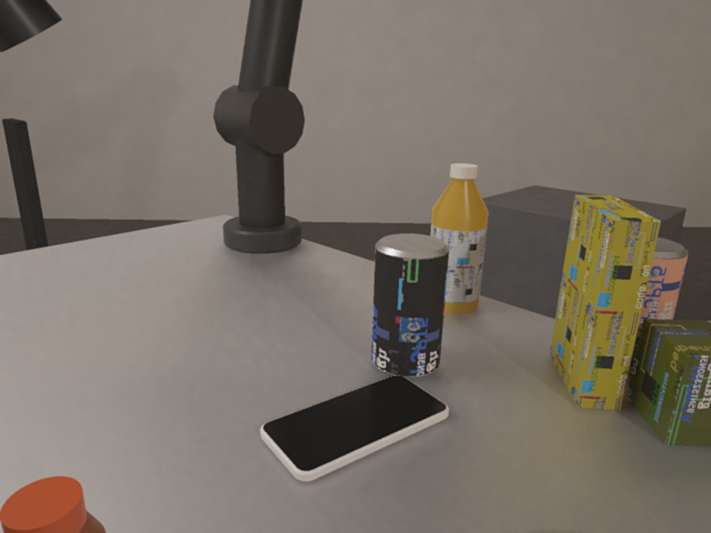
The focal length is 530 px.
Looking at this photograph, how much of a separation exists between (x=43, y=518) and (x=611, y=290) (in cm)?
39.0

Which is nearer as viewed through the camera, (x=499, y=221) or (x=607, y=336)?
(x=607, y=336)

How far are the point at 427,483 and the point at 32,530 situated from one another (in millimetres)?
237

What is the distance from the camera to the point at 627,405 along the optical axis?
0.456m

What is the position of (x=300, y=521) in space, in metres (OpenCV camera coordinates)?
(-0.034, 0.157, 0.328)

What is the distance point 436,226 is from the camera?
24.03 inches

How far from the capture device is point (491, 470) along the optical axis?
37.5 centimetres

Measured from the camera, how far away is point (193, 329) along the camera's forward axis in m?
0.576

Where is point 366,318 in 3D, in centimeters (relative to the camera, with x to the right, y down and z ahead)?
(1.3, 6.0, 61.2)

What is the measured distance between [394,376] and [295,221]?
0.463 meters

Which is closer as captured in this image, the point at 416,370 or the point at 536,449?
the point at 536,449

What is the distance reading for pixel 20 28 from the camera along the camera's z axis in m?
0.566

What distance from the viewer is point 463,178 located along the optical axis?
1.944 ft

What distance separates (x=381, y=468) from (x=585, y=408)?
0.192m

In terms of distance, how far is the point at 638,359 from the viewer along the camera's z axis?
1.467 feet

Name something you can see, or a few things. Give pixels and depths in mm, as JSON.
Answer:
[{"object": "can", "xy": [409, 304], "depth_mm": 461}, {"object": "phone", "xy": [351, 425], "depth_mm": 407}, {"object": "box", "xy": [602, 298], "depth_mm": 417}, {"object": "bottle", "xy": [462, 237], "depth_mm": 597}]

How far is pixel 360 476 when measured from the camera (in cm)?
36.6

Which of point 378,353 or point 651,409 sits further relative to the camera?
point 378,353
